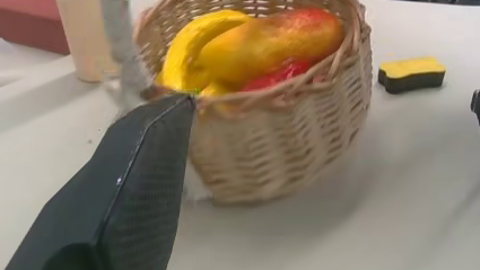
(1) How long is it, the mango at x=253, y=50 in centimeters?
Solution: 11.2
